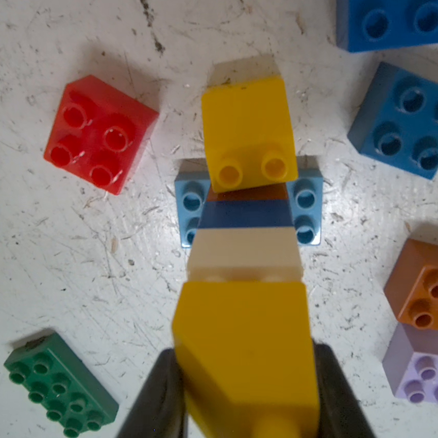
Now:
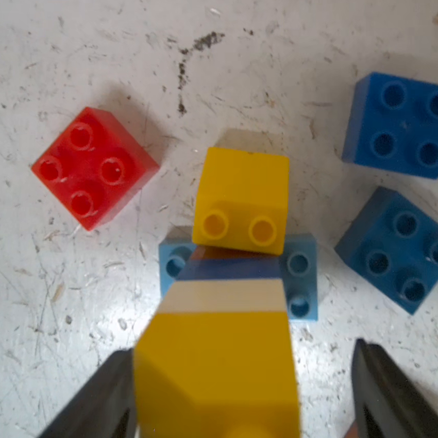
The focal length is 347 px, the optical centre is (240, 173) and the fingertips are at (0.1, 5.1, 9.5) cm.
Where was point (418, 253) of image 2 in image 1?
[430, 121]
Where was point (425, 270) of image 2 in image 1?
out of view
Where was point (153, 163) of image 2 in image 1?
[152, 112]
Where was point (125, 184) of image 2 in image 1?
[134, 144]
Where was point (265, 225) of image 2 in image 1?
[276, 161]
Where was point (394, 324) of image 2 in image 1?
[417, 187]
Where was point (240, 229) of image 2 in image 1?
[253, 171]
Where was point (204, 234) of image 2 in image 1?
[221, 184]
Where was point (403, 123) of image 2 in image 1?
out of view
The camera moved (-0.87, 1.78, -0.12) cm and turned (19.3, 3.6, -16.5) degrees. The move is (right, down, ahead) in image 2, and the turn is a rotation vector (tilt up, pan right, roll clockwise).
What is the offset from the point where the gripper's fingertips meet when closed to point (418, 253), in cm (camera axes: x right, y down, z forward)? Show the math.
Match in image 1: (430, 121)
Lens distortion: small, but non-square pixels can throw off triangulation
Depth ≈ 13.2 cm
Right of the camera ≈ 6.7 cm
Down from the camera ≈ 2.8 cm
Offset = (right, down, depth) − fingertips = (6.7, 2.8, 13.2) − (0.1, 5.1, 9.5) = (6.6, -2.3, 3.7) cm
Between the fingers? no
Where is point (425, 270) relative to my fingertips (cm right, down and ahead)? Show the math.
Match in image 1: out of view, so can't triangulate
Depth ≈ 13.3 cm
Right of the camera ≈ 7.1 cm
Down from the camera ≈ 3.5 cm
Offset = (right, down, depth) − fingertips = (7.1, 3.5, 13.3) − (0.1, 5.1, 9.5) = (7.0, -1.6, 3.8) cm
Between the fingers? no
